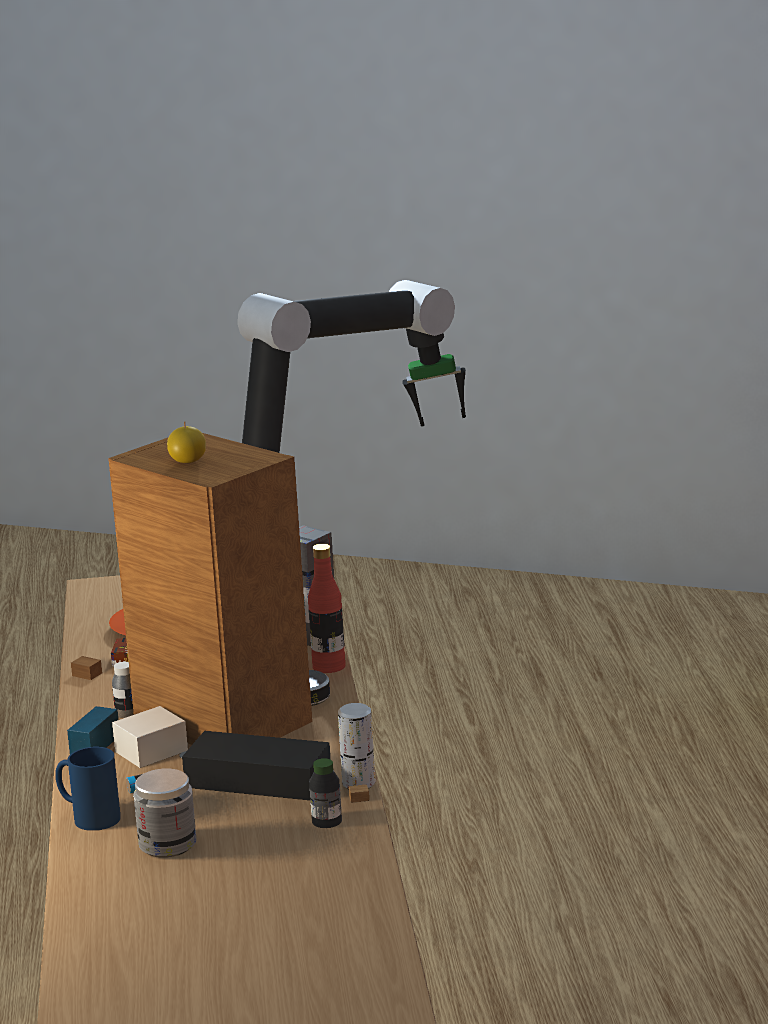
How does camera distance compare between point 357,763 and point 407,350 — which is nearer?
point 357,763

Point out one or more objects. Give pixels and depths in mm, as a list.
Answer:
- block (93, 729): 3632 mm
- jar (164, 813): 3282 mm

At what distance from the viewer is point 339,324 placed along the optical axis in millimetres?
4146

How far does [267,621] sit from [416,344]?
0.916 metres

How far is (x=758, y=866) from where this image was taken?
194.29 inches

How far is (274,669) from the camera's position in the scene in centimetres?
363.9

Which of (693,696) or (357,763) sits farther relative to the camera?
(693,696)

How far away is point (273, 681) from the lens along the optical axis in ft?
11.951

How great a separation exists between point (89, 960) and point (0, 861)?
215.1cm

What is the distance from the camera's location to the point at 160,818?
3285 mm

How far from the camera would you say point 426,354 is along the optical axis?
4340 mm

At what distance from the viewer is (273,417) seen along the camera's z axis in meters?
4.094

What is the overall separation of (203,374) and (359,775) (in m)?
3.518

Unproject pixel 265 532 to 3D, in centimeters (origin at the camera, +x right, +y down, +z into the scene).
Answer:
(-19.3, 3.3, 355.7)

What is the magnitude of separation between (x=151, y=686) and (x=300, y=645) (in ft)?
0.871

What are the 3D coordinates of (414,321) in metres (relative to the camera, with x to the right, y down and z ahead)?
(0.059, -0.371, 4.265)

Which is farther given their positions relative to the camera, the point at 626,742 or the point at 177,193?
the point at 177,193

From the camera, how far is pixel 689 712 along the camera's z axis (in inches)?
224.37
